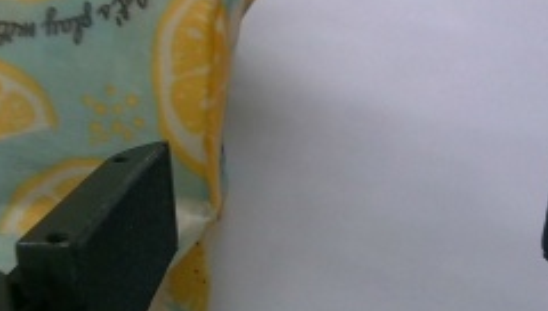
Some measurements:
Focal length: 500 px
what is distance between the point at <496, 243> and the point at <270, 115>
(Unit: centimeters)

9.2 cm

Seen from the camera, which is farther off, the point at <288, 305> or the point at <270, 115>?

the point at <270, 115>

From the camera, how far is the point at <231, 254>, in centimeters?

15.6 cm

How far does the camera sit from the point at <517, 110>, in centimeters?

19.0 cm

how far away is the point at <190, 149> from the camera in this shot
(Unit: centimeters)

13.7 cm

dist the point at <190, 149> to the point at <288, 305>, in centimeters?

5.3 cm

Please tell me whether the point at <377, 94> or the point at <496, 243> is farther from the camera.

the point at <377, 94>

